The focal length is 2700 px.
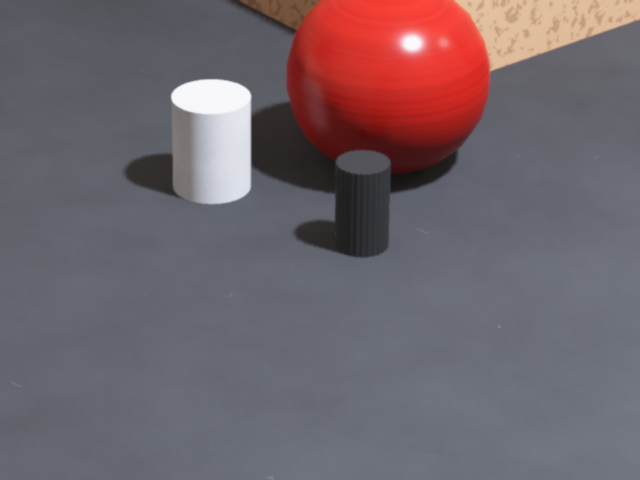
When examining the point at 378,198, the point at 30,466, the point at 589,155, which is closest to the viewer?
the point at 30,466

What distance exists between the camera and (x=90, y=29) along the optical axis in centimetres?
103.5

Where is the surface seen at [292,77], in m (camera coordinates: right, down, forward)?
(-0.009, -0.055, 0.911)

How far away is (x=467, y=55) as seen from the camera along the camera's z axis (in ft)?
2.958

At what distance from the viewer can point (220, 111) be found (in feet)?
2.933

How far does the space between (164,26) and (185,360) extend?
25.0cm

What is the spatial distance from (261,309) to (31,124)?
15.6 centimetres

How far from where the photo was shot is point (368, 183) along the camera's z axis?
0.864 m

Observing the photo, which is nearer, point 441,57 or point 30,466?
point 30,466

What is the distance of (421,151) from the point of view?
90.4 centimetres

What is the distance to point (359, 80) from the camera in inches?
35.07

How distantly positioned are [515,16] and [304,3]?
8.2 cm

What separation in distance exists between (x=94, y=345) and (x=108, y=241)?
0.220 ft

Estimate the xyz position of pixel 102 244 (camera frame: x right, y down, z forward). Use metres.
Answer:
(-0.071, 0.001, 0.882)

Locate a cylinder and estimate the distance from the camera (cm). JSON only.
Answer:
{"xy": [211, 141], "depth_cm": 89.7}

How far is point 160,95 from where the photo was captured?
3.226 feet

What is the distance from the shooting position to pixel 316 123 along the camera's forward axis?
0.906 metres
